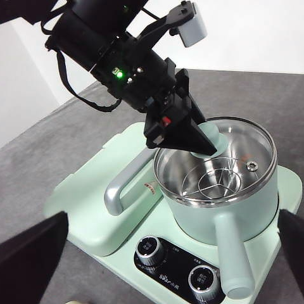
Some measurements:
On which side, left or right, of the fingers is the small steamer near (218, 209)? right
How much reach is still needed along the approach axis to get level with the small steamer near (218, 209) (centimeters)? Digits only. 16.7
